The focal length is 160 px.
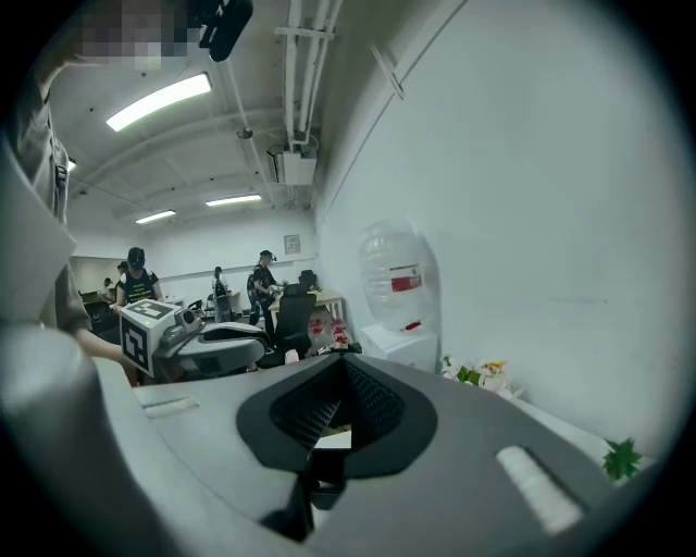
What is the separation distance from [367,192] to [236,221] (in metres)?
4.371

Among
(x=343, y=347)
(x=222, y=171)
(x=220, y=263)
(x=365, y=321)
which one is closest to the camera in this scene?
(x=343, y=347)

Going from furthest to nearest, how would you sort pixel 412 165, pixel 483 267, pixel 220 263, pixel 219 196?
pixel 220 263 → pixel 219 196 → pixel 412 165 → pixel 483 267

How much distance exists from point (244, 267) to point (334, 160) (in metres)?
3.777

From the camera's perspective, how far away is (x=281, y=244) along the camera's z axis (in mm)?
4437

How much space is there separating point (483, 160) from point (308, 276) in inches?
179.06

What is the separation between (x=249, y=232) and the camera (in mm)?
4148

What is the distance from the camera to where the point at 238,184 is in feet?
10.228

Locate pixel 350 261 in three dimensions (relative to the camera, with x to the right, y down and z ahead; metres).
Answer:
(0.046, -0.156, 1.865)

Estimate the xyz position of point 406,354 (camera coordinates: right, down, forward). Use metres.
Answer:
(0.254, 0.337, 0.642)

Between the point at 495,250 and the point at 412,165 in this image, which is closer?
the point at 495,250

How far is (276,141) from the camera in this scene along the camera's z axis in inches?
80.59

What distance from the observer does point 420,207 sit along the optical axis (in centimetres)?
71.0

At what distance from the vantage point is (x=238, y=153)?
7.483 feet

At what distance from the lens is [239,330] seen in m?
0.196

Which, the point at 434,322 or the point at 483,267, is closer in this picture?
the point at 483,267

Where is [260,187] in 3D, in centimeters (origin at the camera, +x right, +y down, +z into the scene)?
(-207.0, -210.7, 342.1)

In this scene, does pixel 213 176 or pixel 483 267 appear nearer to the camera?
pixel 483 267

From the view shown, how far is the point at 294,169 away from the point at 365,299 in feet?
7.676

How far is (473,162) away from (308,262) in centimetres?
457.1

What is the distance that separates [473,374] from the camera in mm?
295

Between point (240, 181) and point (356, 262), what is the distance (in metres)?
3.466

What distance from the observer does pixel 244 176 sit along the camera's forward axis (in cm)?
296.3
